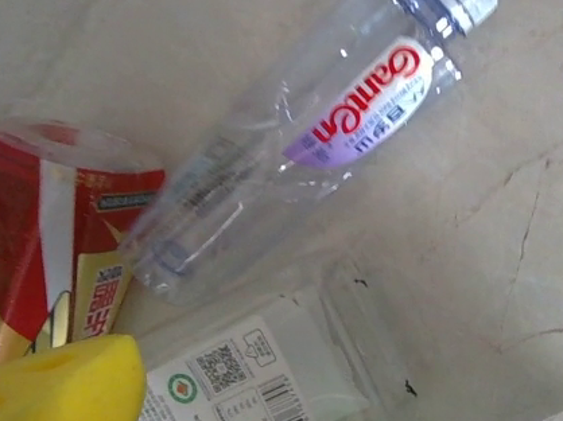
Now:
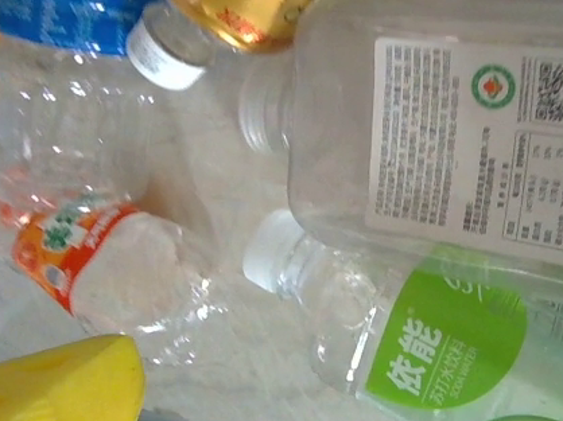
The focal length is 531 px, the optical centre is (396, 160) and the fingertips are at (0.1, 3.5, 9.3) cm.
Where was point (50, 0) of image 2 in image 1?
out of view
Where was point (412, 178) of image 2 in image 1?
out of view
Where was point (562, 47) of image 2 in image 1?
[199, 344]
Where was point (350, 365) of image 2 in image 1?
out of view
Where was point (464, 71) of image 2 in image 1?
[161, 389]
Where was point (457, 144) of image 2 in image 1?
out of view
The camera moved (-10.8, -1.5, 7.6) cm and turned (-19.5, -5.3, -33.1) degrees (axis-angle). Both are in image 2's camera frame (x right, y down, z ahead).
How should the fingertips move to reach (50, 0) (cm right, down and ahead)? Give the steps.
In image 1: out of view, so can't triangulate
Depth by eye ≈ 19.6 cm
Right of the camera ≈ -12.9 cm
Down from the camera ≈ -6.0 cm
Offset = (right, down, depth) − fingertips = (-12.9, -6.0, 19.6) − (0.1, 3.5, 9.3) = (-13.0, -9.5, 10.3) cm
Between the fingers? no
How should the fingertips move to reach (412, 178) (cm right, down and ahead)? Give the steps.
In image 1: out of view, so can't triangulate
Depth by eye ≈ 16.3 cm
Right of the camera = (x − centre x) × depth / focal length = (412 − 396) × 16.3 / 531 = 0.5 cm
Down from the camera = (y − centre y) × depth / focal length = (178 − 160) × 16.3 / 531 = 0.6 cm
Offset = (right, down, depth) − fingertips = (0.5, 0.6, 16.3) − (0.1, 3.5, 9.3) = (0.4, -2.9, 7.0) cm
Between the fingers? no
